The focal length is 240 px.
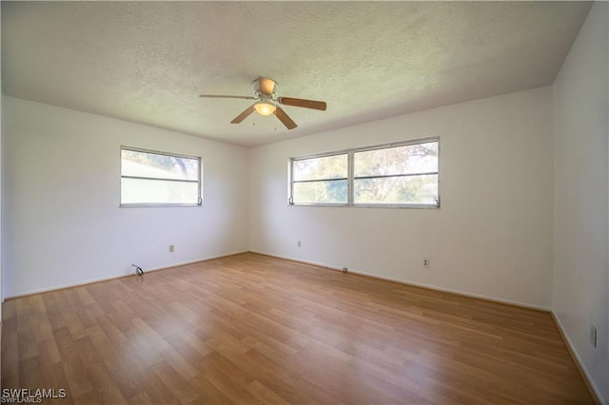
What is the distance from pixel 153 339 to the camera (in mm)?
2086

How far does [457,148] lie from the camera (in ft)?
10.4

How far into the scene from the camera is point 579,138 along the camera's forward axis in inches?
75.6

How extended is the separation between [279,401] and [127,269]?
3.62 m

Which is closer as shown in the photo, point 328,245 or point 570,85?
point 570,85

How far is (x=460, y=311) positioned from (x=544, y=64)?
2.57m

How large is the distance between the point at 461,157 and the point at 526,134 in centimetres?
65

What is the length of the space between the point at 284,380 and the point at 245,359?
384 mm

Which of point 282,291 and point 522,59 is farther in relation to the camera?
point 282,291

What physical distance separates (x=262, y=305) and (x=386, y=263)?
2.01 meters

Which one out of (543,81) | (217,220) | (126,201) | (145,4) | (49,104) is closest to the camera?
(145,4)

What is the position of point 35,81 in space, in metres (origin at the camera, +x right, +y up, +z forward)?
(-2.88, 1.30, 2.57)

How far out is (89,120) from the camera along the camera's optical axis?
3516 millimetres

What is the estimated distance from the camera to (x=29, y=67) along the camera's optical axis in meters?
2.30

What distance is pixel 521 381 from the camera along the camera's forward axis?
1.61m

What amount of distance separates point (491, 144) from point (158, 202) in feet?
16.9

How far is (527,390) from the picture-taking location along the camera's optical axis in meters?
1.54

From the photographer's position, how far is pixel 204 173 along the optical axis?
4.91 meters

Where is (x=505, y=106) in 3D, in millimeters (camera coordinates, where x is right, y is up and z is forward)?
(2391, 1136, 2852)

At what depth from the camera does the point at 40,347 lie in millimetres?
1961

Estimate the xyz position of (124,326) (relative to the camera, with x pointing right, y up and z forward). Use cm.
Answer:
(-173, -119, 230)

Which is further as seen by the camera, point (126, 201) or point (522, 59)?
point (126, 201)

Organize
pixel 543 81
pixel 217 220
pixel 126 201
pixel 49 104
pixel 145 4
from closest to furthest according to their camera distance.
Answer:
pixel 145 4
pixel 543 81
pixel 49 104
pixel 126 201
pixel 217 220
